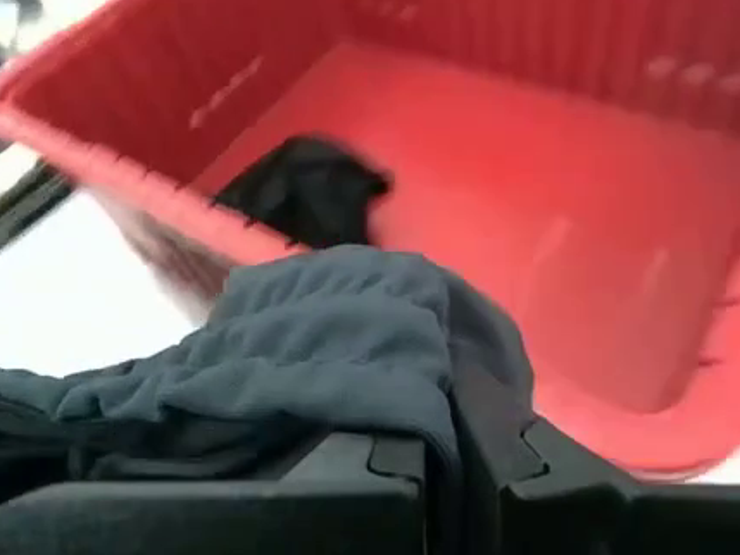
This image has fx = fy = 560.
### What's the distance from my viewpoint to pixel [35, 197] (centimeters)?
~63.8 cm

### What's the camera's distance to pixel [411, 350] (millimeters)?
~94 mm

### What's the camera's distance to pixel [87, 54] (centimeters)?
~35.3 cm

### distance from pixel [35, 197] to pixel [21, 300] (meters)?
~0.142 m

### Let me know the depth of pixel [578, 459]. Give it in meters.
~0.063 m

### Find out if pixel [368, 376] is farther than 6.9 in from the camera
No

